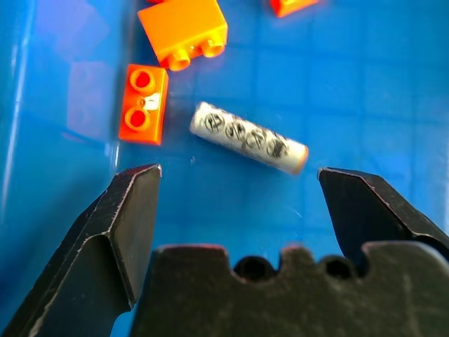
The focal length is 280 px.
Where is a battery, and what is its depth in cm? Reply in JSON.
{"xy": [212, 123], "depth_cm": 11.7}
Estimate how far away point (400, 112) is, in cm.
13.5
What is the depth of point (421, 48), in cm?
13.7
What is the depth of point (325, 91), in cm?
13.3
